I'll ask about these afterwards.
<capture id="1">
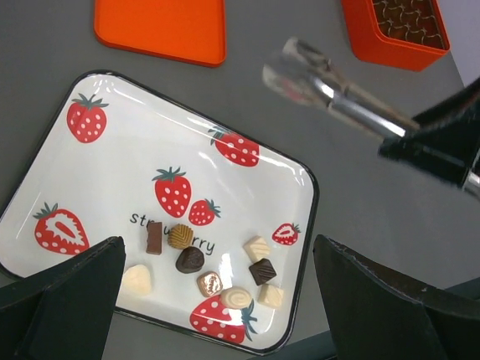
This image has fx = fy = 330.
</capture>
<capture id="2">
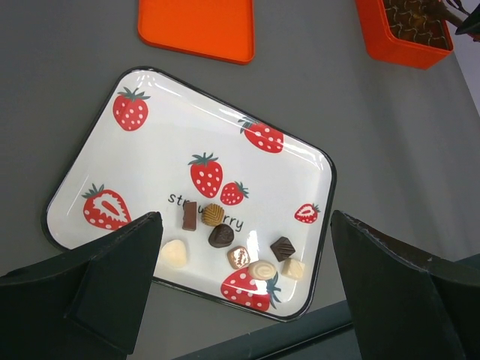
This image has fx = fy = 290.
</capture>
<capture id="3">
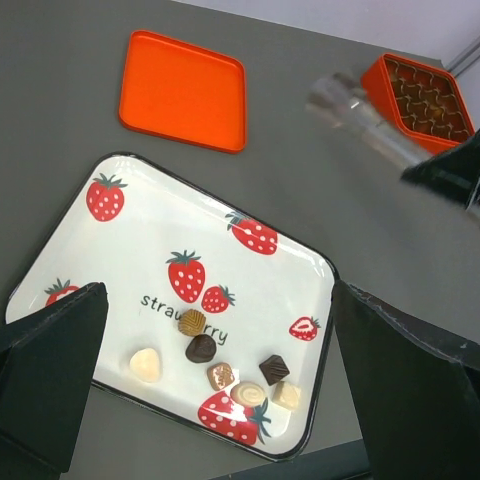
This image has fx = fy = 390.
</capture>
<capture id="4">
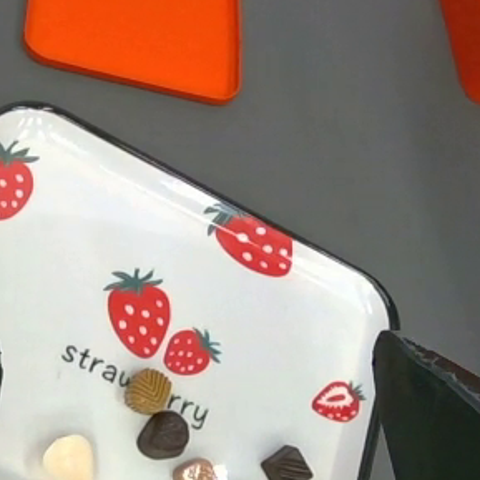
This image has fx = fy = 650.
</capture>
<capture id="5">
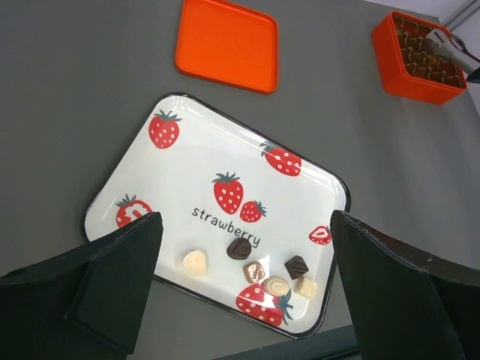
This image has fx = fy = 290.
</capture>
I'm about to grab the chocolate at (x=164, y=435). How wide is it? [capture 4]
Approximately 0.030 meters
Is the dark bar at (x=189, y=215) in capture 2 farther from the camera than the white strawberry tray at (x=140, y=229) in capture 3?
No
